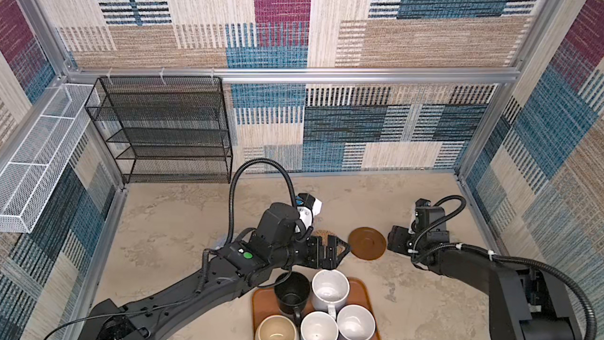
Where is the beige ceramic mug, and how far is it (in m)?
(277, 336), 0.866 m
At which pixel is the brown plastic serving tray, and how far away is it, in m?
(299, 326), 0.788 m
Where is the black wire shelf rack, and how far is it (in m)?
(157, 130), 1.115 m
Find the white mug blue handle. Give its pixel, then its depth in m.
(319, 329), 0.833 m
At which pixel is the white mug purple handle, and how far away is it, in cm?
(356, 324), 86.6 cm
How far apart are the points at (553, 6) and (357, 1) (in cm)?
44.9
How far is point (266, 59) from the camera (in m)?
0.946
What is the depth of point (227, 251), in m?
0.602
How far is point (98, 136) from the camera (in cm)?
109.3
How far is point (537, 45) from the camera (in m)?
0.892
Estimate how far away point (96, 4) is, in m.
0.822
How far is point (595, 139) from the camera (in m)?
0.740
